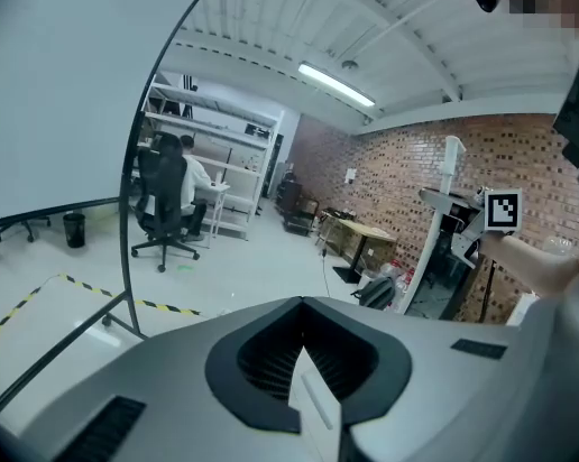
Looking at this photo, what's the depth of the spot at <398, 220>, in m? Tell me briefly. Answer: Its depth is about 2.09 m.
Give me the depth of the spot at <431, 159>. Give it in m. Tell me briefly. Answer: 1.65 m from the camera.
From the camera, how far is the spot at <430, 146>, in m? Tell me briefly. Answer: Estimated at 1.66 m.
which is nearer, the spot at <276, 221> or the spot at <275, 270>
Tell me briefly. Answer: Looks like the spot at <275, 270>.
Estimate how far from the lens the spot at <357, 94> is. Give it in m. Tell me briefly. Answer: It's about 1.77 m away.
